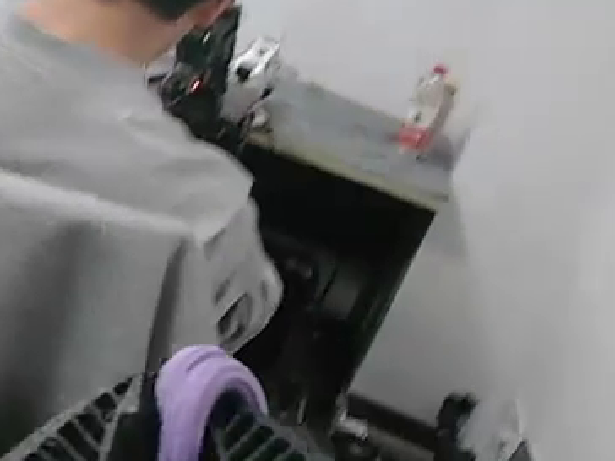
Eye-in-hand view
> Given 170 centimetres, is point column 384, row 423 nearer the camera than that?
Nope.
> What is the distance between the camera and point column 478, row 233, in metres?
Around 1.936 metres.
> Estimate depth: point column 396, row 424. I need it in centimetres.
Around 208.8 centimetres.
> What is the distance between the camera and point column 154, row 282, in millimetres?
Around 595 millimetres.
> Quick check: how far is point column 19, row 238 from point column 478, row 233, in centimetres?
Around 151.8 centimetres.
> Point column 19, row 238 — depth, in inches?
Around 22.0 inches.
